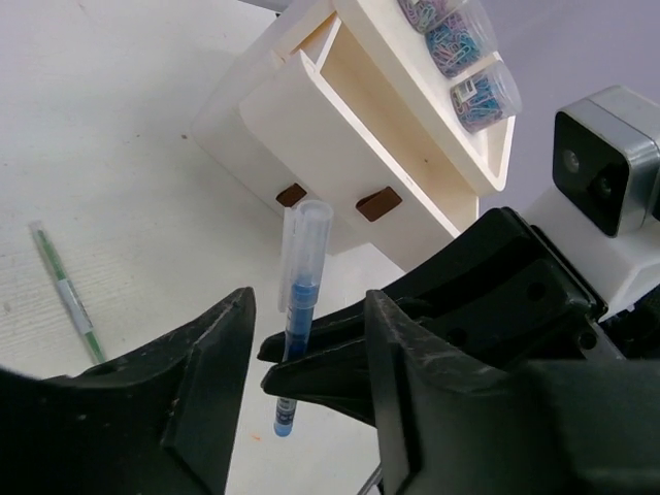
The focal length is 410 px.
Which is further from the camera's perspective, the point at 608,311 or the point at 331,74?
the point at 331,74

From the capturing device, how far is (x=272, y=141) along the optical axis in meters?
0.33

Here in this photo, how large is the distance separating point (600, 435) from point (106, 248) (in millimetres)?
403

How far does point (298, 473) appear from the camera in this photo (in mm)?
447

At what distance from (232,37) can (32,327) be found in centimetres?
46.2

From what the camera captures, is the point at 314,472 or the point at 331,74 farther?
the point at 314,472

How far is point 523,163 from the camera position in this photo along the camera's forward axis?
0.67m

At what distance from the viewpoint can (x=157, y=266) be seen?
1.311ft

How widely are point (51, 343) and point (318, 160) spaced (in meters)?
0.26

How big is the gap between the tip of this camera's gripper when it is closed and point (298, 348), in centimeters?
2.9

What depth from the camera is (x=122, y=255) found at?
1.237ft

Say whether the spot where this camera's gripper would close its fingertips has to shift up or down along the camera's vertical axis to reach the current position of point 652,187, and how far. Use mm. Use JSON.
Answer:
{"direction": "up", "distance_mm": 38}

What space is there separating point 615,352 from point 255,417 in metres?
0.13

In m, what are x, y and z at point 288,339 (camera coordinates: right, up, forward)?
(-0.014, -0.036, 0.163)

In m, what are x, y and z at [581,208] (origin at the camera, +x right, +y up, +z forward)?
(0.106, 0.017, 0.164)

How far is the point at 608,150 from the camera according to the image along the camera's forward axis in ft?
0.45

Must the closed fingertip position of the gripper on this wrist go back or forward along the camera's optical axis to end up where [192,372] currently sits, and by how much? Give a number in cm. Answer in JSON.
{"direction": "back", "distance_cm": 7.8}

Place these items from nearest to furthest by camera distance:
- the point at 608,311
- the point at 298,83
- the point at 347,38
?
the point at 608,311, the point at 298,83, the point at 347,38

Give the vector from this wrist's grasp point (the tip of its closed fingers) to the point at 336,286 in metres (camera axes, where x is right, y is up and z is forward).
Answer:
(0.026, -0.033, 0.436)

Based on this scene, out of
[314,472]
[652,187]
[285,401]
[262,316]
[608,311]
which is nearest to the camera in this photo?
[262,316]

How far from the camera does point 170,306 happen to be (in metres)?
0.40

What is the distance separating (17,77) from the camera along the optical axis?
0.35m

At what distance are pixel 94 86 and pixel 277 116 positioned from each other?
22.6cm

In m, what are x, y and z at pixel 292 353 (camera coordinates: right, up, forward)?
(-0.012, -0.042, 0.169)

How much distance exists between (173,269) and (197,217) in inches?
2.75

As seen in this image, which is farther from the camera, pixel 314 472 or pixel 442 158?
pixel 442 158

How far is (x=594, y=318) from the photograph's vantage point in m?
0.15
